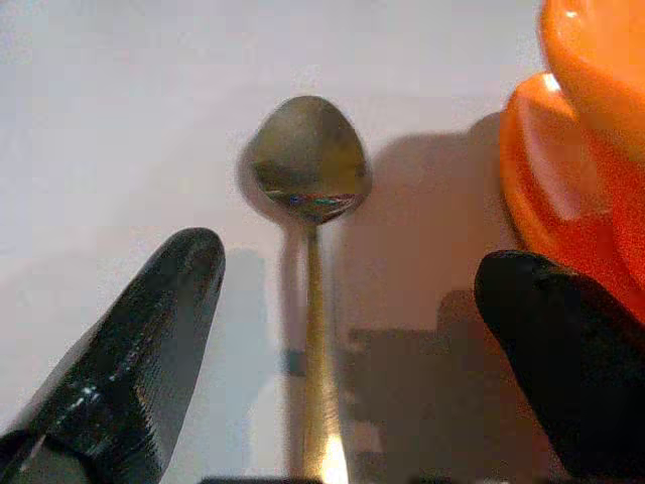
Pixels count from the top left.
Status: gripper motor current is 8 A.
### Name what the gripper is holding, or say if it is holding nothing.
Nothing

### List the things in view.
A metal spoon, glossy orange dish-like objects and two black gripper fingers are in view over a pale surface.

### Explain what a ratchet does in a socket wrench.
It lets the handle turn the fastener in one direction while swinging back freely in the other.

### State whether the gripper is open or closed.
Open

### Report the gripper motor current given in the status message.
8 A

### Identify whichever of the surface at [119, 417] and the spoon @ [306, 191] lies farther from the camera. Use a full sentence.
Given the surface at [119, 417] and the spoon @ [306, 191], the farther one from the lens is the spoon @ [306, 191].

